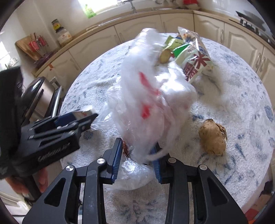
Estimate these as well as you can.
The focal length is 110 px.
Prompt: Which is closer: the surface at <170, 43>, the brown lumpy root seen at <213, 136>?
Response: the brown lumpy root seen at <213, 136>

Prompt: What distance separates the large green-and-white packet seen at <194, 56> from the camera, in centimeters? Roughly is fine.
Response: about 13 cm

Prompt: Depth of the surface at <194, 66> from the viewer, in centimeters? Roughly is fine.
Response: about 13 cm

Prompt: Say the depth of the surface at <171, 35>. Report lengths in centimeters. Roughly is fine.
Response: about 31 cm

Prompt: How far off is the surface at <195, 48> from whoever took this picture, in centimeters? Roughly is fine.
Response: about 13 cm

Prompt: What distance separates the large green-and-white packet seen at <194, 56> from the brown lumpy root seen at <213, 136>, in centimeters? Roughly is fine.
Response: about 12 cm

